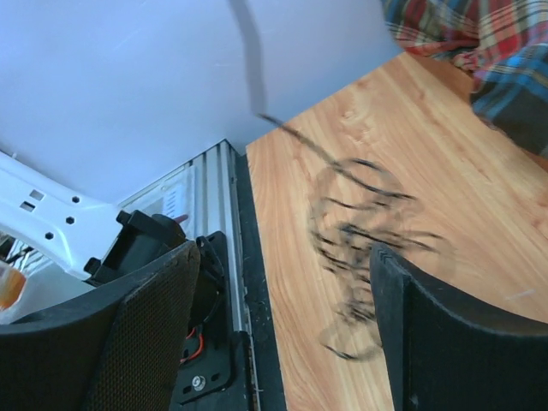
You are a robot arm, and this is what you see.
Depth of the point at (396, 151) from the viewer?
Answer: approximately 0.421 m
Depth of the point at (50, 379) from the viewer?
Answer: approximately 0.063 m
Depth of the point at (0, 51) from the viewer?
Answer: approximately 0.512 m
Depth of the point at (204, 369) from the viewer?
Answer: approximately 0.378 m
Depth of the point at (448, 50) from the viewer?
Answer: approximately 0.363 m
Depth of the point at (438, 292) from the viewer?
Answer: approximately 0.090 m
